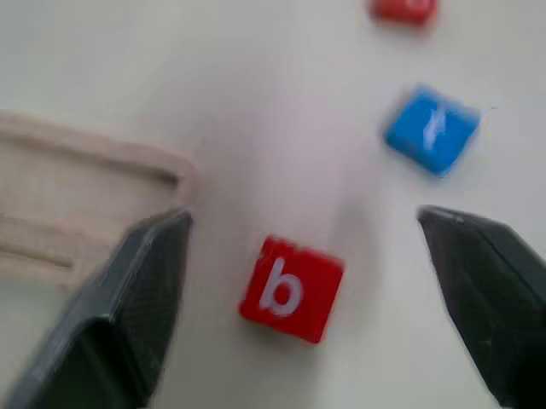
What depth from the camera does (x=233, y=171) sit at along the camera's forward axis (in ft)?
0.439

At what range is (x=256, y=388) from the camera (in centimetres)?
10.9

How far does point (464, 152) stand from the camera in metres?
0.138

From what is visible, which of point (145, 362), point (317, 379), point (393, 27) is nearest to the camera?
point (145, 362)

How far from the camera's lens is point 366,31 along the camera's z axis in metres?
0.157

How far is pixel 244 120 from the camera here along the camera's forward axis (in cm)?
14.2

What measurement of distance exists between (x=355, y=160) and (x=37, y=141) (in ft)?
0.412

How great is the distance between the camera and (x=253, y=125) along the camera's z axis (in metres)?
0.141

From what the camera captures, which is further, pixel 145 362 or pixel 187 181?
pixel 187 181

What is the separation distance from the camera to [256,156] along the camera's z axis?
0.449 feet

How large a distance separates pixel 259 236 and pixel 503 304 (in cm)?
7.9

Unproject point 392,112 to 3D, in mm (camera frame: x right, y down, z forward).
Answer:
(53, -39, 144)

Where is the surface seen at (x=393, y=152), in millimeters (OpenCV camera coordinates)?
(52, -22, 139)

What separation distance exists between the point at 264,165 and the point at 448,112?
8.0 centimetres

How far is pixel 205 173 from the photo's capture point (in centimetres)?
13.2

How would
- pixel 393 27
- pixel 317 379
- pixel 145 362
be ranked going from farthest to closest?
pixel 393 27
pixel 317 379
pixel 145 362

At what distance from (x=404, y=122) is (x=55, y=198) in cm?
14.0

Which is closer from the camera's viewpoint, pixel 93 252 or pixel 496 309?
pixel 496 309

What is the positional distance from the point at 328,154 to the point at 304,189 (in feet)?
0.062

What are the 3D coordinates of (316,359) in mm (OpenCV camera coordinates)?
(16, 52, 113)

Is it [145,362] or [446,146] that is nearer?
[145,362]

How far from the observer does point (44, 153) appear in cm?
12.9

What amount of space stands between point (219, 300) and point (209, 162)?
0.054m
